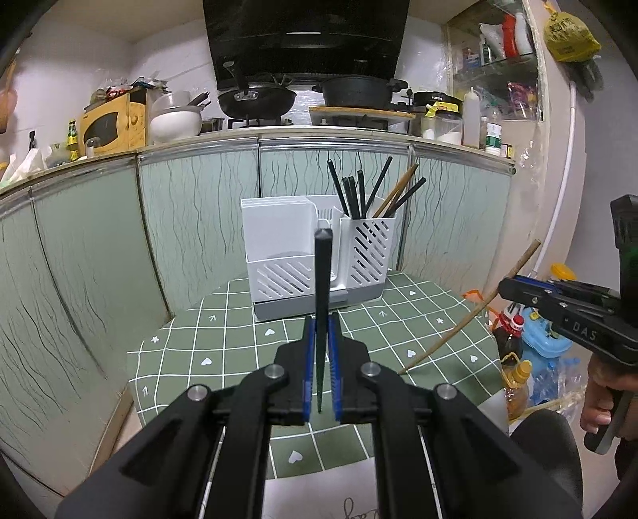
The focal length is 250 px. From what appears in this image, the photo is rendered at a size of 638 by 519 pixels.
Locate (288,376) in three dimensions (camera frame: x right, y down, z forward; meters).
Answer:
(-0.010, 0.039, 0.079)

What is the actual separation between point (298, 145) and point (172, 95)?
1.606 feet

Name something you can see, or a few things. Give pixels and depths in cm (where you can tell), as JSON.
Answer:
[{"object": "green checked table", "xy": [223, 343], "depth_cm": 33.7}, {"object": "black chopstick", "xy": [322, 296], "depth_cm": 10.4}, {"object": "wooden chopstick", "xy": [467, 320]}, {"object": "white utensil holder", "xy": [279, 256], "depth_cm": 36.9}]

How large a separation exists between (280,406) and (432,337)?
0.362 meters

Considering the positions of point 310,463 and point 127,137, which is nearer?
point 310,463

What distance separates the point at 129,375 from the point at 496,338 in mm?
897

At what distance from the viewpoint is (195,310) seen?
1.289 feet

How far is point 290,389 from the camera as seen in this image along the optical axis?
74mm

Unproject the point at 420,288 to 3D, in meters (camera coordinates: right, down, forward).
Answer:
(0.219, 0.051, 0.494)

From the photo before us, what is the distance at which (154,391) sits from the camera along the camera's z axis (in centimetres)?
23.8

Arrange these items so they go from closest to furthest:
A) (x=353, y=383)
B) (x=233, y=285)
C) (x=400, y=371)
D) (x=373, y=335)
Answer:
(x=353, y=383) < (x=400, y=371) < (x=373, y=335) < (x=233, y=285)

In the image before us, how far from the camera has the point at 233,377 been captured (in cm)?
28.3

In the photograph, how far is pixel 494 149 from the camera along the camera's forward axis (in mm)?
653

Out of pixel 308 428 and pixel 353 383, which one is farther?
pixel 308 428

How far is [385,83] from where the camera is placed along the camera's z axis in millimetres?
731

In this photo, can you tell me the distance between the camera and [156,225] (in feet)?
2.371

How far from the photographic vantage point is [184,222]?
72.4cm

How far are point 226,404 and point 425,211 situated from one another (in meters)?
0.772
